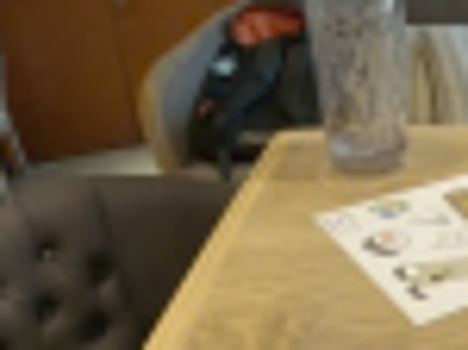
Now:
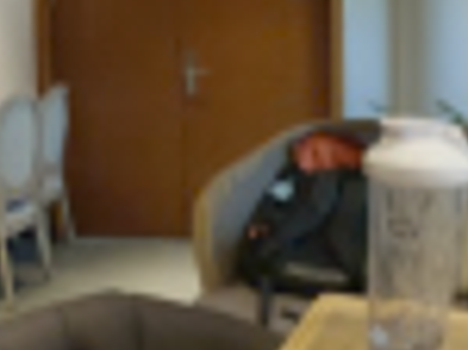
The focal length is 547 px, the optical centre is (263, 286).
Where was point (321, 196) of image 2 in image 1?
[265, 65]
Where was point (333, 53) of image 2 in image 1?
out of view
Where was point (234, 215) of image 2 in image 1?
[180, 96]
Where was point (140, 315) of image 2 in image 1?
[100, 192]
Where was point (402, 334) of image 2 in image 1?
[363, 143]
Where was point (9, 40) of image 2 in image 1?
out of view
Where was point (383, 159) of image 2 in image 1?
out of view
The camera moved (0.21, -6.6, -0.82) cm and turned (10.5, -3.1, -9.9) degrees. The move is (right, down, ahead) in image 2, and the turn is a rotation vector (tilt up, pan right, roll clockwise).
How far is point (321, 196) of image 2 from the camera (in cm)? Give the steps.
Same point in image 1: (265, 65)
Lens distortion: too large to triangulate
Estimated depth ≈ 136.2 cm
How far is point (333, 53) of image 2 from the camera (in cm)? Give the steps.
Same point in image 1: out of view, so can't triangulate
Estimated depth ≈ 272.3 cm
